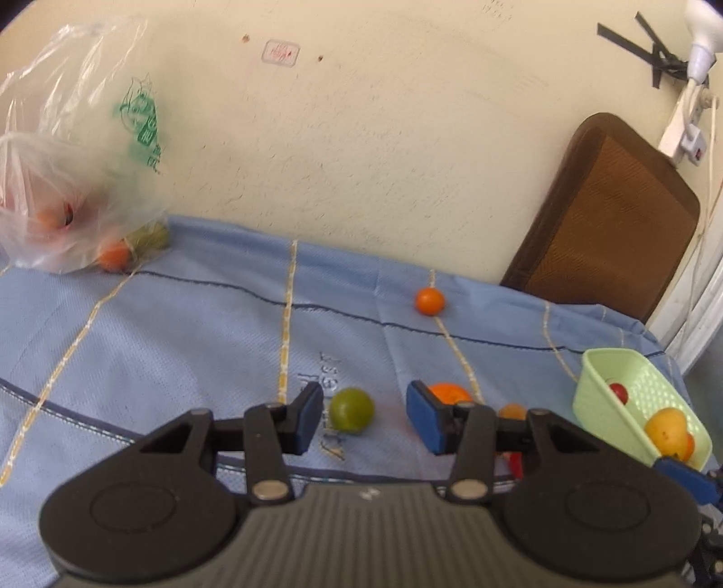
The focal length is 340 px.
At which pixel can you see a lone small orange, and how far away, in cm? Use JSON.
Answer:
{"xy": [429, 301], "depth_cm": 35.4}

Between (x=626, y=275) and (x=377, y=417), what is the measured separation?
1.533 ft

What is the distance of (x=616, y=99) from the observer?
0.901 ft

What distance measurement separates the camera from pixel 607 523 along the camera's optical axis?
0.134ft

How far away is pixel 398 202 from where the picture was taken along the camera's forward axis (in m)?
0.354

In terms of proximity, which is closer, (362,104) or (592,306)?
(362,104)

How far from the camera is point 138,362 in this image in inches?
7.17

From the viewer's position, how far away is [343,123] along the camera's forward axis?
0.972ft

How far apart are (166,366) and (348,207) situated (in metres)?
0.245

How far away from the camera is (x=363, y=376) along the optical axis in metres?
0.244

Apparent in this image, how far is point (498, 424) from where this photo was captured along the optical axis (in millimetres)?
94

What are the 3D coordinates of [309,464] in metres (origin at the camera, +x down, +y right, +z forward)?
(0.084, -0.033, 0.171)

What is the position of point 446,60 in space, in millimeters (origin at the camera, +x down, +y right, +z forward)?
(-250, 76, 262)

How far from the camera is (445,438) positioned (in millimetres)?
99

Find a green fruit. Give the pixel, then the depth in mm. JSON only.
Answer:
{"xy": [351, 410], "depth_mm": 189}

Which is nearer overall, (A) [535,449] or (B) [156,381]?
(A) [535,449]

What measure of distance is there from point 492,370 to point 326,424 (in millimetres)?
175

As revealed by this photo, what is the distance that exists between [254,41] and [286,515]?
359mm

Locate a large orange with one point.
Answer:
(447,392)

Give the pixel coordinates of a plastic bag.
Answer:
(68, 181)

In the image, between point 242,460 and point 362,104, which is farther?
point 362,104
